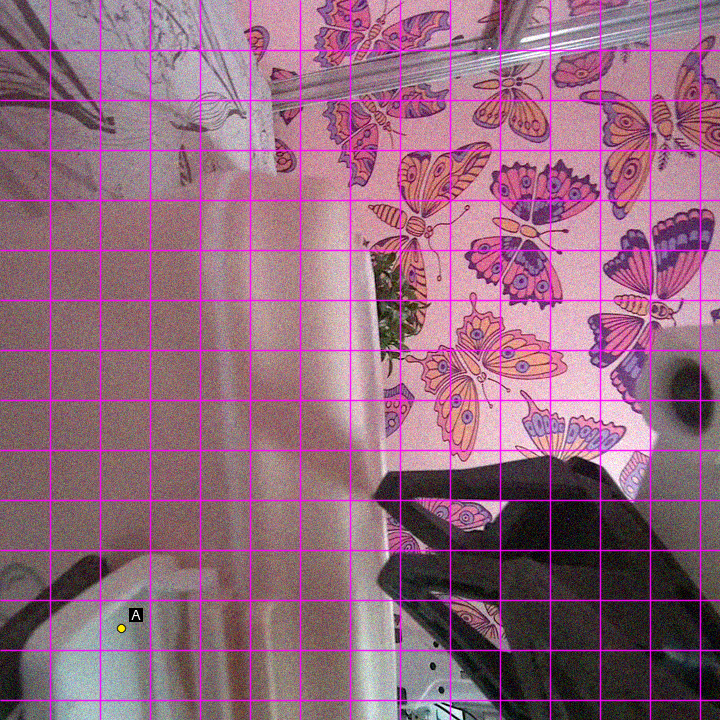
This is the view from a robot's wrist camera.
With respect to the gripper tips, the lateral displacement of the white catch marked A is 3.3 cm to the left.
